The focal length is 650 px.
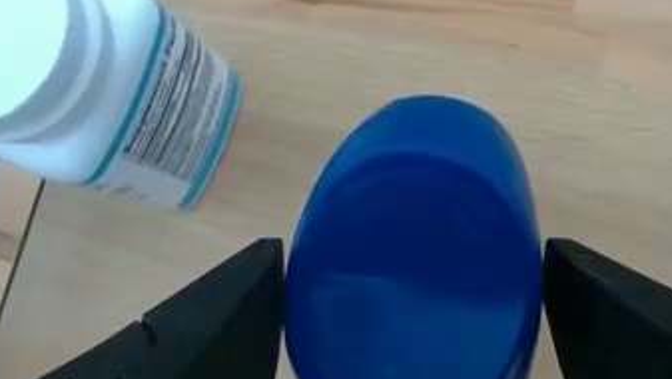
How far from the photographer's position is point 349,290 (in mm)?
92

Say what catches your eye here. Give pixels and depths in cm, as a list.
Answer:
- blue bottle (413, 294): 9.0 cm

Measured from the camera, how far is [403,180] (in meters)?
0.09

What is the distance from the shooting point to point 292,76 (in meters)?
0.36

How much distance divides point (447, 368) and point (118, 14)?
0.10m

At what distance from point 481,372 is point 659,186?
0.842 feet

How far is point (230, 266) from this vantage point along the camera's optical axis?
3.70 inches

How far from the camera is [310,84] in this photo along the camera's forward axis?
35.9 centimetres

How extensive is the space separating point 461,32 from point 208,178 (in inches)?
7.54

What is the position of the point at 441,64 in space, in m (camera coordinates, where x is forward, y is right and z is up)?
(0.341, 0.057, 0.067)

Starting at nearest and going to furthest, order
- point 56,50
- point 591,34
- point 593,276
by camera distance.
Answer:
1. point 593,276
2. point 56,50
3. point 591,34

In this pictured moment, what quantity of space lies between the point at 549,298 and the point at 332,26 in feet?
0.92

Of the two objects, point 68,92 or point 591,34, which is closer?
point 68,92

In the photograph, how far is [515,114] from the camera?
1.074 ft

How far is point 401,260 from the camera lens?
91 millimetres

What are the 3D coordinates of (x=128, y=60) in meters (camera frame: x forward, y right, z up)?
(0.147, -0.047, 0.029)

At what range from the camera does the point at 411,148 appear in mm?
96

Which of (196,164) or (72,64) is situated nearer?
(72,64)
